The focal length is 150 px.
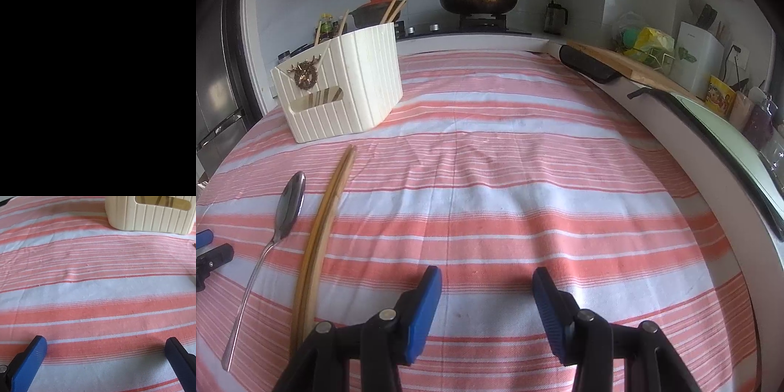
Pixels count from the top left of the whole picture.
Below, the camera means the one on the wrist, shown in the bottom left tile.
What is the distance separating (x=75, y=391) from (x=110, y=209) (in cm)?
23.4

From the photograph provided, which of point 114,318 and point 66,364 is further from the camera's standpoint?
point 114,318

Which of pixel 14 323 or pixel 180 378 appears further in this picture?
pixel 14 323

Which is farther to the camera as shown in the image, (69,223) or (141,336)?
(69,223)

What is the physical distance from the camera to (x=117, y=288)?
0.141 meters

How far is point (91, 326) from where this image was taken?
0.387 feet

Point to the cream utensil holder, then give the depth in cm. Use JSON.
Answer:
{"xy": [154, 201], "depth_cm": 17.0}

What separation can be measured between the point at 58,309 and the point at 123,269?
8.0 centimetres

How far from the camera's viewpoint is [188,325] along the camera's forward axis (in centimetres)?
11.3

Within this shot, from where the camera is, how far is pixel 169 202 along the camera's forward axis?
0.550 feet

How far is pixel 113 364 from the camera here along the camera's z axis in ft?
0.323

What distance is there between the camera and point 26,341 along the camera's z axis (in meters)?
0.110

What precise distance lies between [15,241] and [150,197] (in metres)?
0.219

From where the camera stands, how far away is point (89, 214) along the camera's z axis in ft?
0.822

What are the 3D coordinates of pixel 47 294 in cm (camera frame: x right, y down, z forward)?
(-5.0, 0.1, 13.9)

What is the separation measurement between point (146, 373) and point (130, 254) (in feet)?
0.436

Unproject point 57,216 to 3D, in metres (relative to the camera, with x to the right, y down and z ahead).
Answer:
(-0.079, -0.148, 0.249)

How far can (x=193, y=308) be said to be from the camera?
0.407 ft
